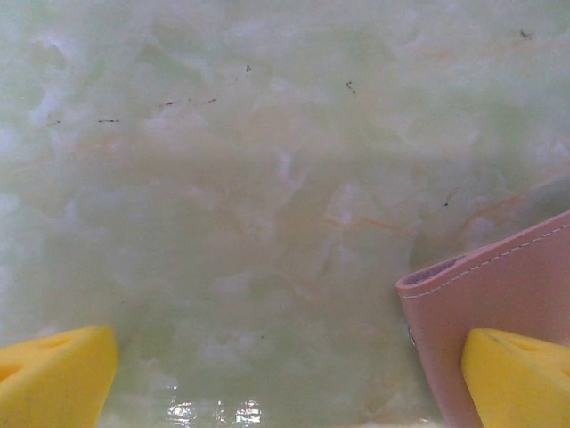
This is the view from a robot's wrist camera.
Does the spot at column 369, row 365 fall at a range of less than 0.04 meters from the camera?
Nope.
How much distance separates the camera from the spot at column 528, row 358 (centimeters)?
7.2 centimeters.
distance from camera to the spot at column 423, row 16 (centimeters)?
9.9 centimeters.
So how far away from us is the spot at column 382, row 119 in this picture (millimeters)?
99 millimeters.
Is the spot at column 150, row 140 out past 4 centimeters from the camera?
Yep.
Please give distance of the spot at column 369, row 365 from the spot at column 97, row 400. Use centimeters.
7.2 centimeters.
